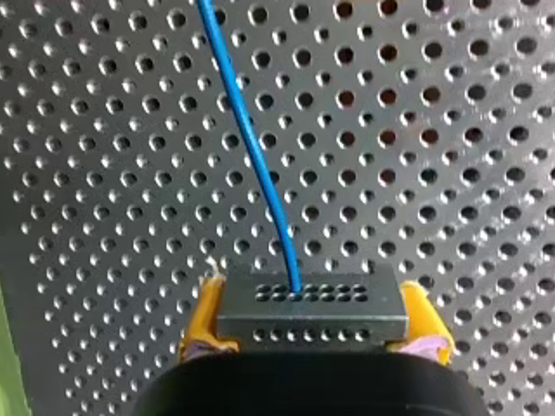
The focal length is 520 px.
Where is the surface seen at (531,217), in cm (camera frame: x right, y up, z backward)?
(12.6, -0.5, -25.4)

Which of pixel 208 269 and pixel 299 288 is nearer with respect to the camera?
pixel 299 288

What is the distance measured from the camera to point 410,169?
0.847 feet

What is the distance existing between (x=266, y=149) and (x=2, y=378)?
0.829 ft

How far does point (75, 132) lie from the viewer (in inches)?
11.40

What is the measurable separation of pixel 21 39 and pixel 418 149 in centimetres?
21.0

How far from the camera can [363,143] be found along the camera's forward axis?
259mm

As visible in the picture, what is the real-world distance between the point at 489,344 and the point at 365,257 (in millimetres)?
85

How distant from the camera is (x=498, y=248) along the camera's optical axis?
10.32 inches

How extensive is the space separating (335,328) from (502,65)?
0.179 m

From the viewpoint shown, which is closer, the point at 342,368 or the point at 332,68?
the point at 342,368

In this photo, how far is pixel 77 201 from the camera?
304mm

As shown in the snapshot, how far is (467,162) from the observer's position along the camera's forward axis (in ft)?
0.824

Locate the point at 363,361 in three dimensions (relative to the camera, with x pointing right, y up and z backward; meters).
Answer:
(0.014, -0.025, -0.083)

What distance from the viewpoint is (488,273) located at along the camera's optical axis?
10.55 inches

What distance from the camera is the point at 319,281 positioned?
12.0 cm

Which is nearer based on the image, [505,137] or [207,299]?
[207,299]

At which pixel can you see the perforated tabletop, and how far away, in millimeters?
[498, 174], 250 millimeters
